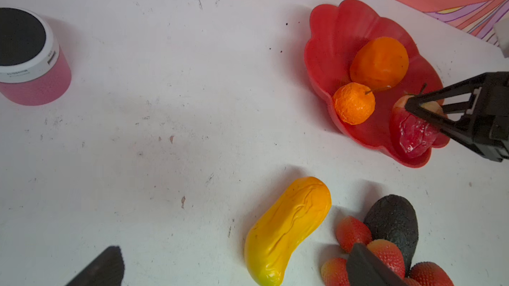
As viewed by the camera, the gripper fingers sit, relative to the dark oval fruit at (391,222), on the left.
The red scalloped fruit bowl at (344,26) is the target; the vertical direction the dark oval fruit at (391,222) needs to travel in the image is up.
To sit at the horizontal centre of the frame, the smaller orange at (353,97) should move left.
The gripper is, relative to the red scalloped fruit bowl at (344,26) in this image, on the left.
